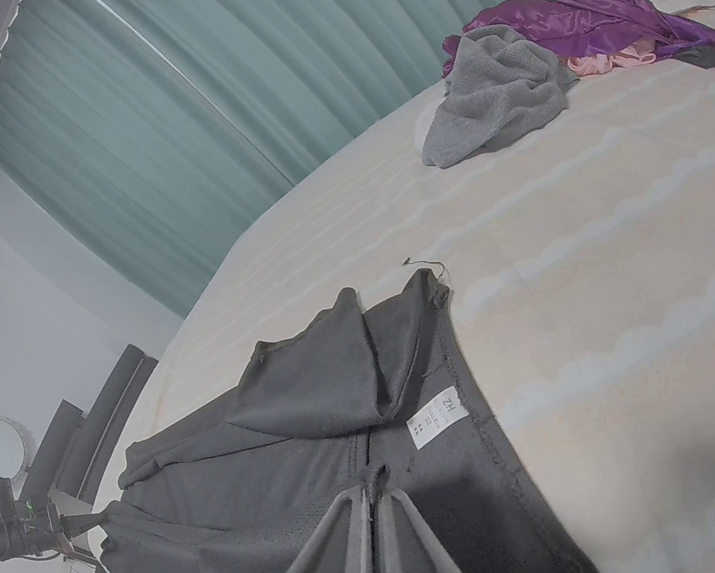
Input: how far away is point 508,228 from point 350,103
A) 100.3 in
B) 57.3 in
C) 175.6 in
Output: B
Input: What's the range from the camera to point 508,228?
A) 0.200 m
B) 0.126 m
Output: A
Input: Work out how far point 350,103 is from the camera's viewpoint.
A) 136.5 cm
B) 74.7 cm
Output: A
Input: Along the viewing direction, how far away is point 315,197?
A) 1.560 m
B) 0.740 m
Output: B
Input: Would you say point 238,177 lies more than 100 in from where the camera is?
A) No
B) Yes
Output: A
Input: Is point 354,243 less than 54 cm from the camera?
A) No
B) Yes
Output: B
